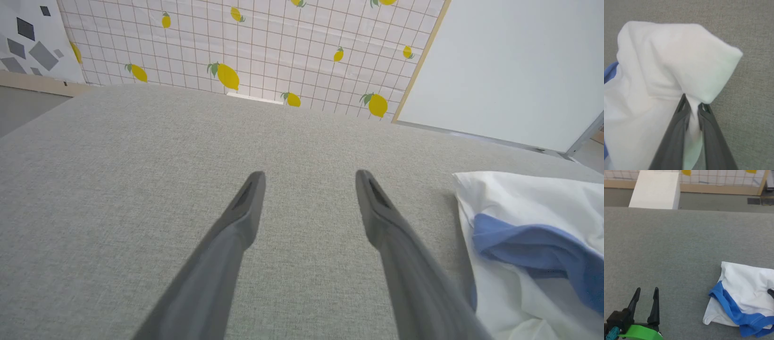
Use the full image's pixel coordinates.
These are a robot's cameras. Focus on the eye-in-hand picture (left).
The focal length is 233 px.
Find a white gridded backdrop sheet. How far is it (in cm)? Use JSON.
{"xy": [283, 47], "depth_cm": 81.4}
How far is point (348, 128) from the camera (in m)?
0.381
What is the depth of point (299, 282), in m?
0.178
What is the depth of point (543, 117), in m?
1.113
